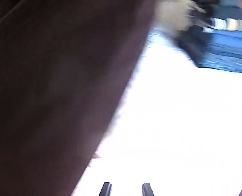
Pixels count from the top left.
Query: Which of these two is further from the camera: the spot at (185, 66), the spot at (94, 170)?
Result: Probably the spot at (185, 66).
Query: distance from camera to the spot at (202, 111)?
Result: The depth is 66.6 centimeters.
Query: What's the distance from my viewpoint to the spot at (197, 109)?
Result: Estimated at 66.9 centimeters.
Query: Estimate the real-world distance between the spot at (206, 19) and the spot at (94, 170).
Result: ~78.0 centimeters
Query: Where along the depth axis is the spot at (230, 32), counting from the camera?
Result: Depth: 87.4 centimeters.
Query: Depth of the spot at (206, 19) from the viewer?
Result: 89.5 centimeters from the camera.
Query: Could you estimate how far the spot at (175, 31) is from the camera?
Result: It's 118.3 centimeters away.
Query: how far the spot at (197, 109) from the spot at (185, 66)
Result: Looks like 27.0 centimeters.
